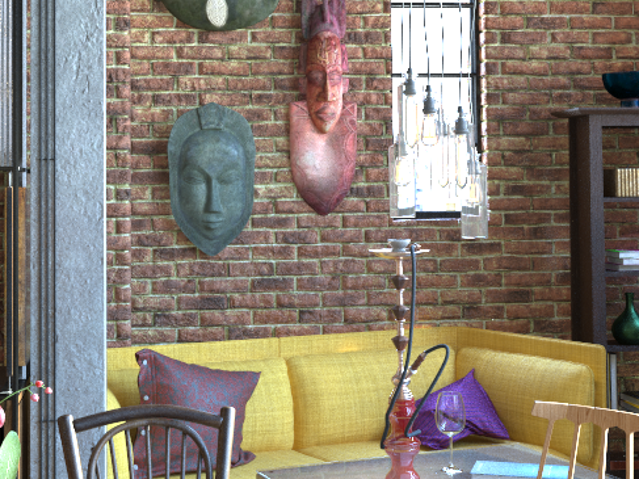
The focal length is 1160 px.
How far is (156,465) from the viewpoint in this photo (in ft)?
13.1

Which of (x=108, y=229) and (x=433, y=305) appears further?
(x=433, y=305)

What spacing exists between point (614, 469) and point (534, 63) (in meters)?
1.71

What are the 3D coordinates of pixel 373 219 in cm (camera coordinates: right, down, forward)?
(23, -9, 495)

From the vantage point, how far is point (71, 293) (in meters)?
3.28

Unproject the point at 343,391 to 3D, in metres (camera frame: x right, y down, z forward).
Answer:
(0.09, 0.58, 4.57)

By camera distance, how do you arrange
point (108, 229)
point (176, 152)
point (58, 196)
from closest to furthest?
point (58, 196) → point (108, 229) → point (176, 152)

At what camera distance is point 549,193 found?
5068 millimetres

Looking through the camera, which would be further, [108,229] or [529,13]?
[529,13]

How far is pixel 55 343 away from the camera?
3273mm

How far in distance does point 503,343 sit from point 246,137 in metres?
1.34

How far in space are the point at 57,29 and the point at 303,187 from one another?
1.81 m

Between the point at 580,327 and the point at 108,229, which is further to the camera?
the point at 580,327

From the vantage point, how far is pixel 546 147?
506 cm

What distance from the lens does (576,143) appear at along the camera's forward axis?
4.95 m

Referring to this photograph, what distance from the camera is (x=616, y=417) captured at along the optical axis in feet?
6.38

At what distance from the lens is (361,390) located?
461 centimetres

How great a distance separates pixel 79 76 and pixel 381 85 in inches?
76.2

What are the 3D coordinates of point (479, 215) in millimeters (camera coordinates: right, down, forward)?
(469, -72, 3432)

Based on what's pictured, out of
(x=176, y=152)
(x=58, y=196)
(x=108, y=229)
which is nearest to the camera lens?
(x=58, y=196)

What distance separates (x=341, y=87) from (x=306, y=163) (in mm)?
353

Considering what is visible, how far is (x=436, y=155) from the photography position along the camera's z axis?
326 centimetres

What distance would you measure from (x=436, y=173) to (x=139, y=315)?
1.95 meters
